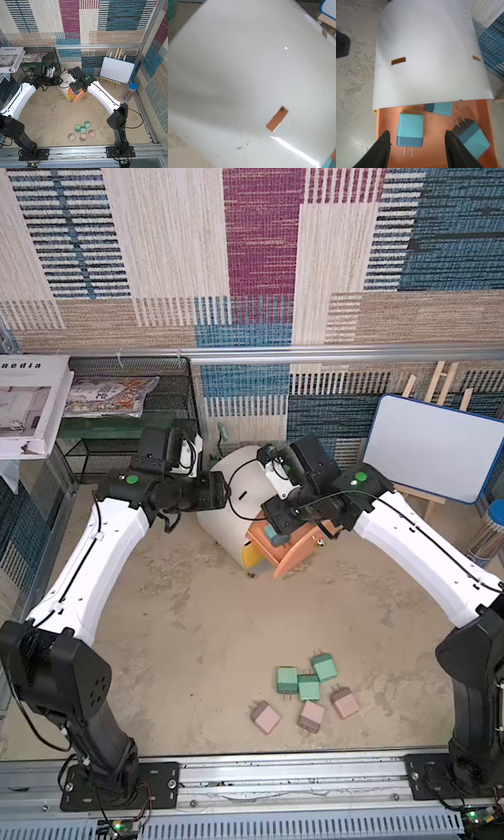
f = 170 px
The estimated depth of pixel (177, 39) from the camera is 0.133 m.
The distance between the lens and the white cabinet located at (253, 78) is 0.140 m.
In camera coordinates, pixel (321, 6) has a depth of 0.454 m.
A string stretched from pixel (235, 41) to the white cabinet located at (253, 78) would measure 0.031 m.
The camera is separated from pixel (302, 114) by 0.147 m.
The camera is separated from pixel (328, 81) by 0.160 m.
